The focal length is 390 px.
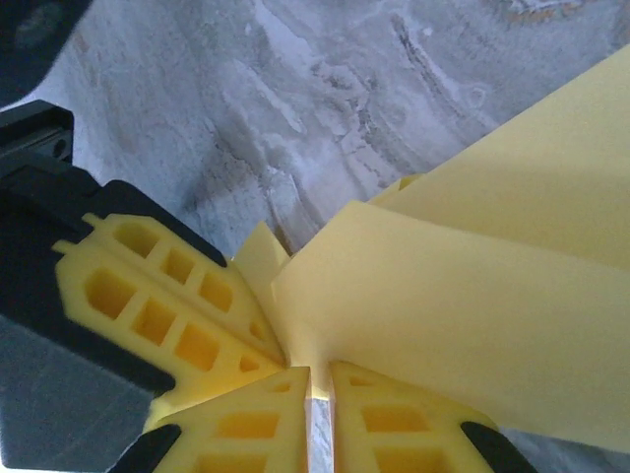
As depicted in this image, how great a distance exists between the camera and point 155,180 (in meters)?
0.144

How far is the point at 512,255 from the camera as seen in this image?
0.068 metres

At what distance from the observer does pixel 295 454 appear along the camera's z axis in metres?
0.056

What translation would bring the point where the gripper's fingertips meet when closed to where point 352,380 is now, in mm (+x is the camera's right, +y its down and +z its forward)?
(7, -5, -13)

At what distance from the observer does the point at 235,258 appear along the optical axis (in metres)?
0.119

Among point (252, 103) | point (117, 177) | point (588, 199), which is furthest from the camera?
point (117, 177)

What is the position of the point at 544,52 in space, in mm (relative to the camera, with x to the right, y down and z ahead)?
(40, -32, 66)

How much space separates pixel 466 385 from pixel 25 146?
0.128m

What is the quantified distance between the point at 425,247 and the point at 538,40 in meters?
0.041

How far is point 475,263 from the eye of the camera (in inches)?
2.80

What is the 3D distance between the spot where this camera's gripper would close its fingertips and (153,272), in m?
0.049

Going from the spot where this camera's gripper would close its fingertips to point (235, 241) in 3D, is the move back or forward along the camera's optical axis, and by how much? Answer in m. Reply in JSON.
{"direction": "forward", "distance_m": 0.027}

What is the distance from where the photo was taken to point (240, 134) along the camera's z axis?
4.46 inches

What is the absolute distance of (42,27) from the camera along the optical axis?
0.240 feet

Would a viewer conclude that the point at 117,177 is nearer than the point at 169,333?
No

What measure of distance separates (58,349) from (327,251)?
56 mm

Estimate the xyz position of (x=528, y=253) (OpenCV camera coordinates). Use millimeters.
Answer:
(37, 3, 67)

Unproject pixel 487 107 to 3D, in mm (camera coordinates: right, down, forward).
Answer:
(33, -24, 73)

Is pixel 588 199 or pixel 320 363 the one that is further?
pixel 320 363

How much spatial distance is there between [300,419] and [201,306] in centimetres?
4.3

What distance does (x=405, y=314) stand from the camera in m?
0.079

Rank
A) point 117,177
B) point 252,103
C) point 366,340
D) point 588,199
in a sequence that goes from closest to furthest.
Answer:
point 588,199
point 366,340
point 252,103
point 117,177

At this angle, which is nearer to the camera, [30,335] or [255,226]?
[30,335]

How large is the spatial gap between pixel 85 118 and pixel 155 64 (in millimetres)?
61

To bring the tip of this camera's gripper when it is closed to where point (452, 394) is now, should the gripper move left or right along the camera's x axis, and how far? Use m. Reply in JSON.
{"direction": "right", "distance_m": 0.026}

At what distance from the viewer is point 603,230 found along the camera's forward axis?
0.199 ft

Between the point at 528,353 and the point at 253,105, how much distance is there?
90 millimetres
